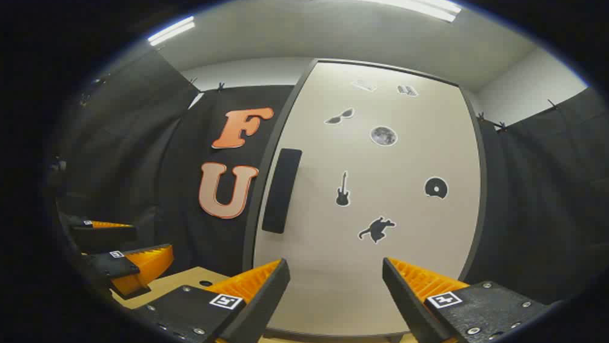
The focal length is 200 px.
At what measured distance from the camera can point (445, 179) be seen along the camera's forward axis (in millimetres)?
259

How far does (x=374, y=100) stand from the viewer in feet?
1.105

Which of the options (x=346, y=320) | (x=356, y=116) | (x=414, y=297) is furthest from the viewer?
(x=356, y=116)

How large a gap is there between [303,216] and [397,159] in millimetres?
182

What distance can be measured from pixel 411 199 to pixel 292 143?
21.9 cm

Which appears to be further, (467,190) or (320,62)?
(320,62)

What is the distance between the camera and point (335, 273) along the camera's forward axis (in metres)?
0.244

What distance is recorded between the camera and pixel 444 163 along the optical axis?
10.56 inches

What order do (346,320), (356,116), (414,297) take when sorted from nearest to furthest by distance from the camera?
(414,297)
(346,320)
(356,116)

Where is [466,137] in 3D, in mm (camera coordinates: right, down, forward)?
(317, -88, 276)

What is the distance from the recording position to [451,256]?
0.697 ft

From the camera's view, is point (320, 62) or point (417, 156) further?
point (320, 62)

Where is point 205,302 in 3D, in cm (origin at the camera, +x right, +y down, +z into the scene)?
(-5.3, 7.0, 6.4)

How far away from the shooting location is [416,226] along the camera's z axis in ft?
0.799

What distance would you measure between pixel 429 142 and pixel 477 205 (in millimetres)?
159

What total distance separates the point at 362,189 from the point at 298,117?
187mm

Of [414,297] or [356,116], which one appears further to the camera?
[356,116]

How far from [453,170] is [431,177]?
5.3cm

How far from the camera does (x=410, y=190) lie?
0.264 m

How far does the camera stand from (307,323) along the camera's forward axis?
22.2cm

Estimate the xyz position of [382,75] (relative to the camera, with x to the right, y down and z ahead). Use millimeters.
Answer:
(166, -257, 366)

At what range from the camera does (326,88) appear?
1.199 feet

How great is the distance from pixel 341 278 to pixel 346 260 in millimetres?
34
